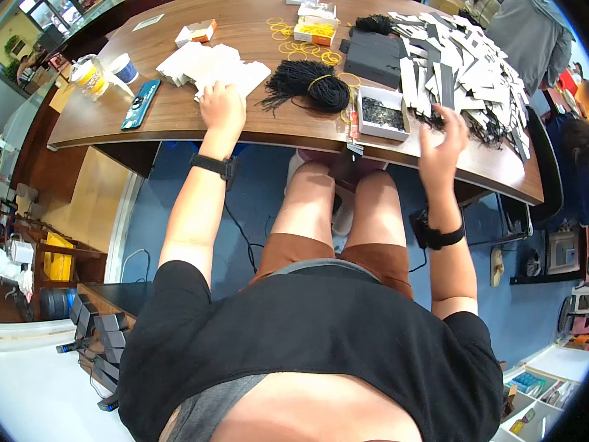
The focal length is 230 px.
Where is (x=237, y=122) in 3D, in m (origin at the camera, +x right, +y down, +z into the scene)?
(-0.097, -0.169, 0.356)

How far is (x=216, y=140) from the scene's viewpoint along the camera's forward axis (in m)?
0.346

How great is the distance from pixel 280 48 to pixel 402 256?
0.589 metres

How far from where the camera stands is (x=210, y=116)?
341 millimetres

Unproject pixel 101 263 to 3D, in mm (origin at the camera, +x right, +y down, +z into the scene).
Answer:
(-1243, 295, 1061)

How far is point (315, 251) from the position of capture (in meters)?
0.504

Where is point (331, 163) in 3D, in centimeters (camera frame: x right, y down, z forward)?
(9.0, -13.7, 53.1)

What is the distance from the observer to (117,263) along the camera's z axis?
3.491ft

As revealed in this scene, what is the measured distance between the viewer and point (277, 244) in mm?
520

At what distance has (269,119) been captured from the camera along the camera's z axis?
405 millimetres

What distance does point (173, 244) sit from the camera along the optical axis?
1.008 ft

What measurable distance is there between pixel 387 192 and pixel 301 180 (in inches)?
8.34

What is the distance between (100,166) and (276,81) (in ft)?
5.245

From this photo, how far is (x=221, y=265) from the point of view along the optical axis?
3.639ft

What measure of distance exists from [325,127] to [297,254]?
273mm

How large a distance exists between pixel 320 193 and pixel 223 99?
29.5 cm

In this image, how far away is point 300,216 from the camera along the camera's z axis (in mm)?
512

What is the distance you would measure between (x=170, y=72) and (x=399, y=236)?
0.691m
